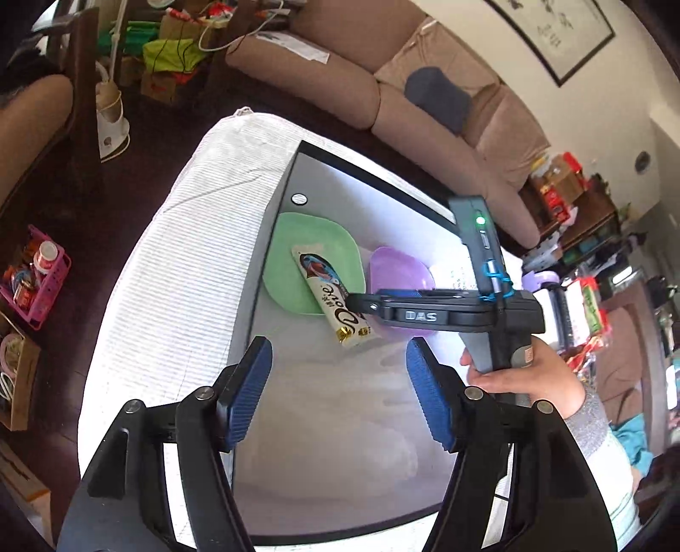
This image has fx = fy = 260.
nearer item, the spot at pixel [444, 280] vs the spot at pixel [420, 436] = spot at pixel [420, 436]
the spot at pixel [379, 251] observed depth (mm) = 362
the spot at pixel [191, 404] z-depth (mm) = 65
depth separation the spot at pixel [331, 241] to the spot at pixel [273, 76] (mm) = 341
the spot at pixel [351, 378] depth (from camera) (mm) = 274
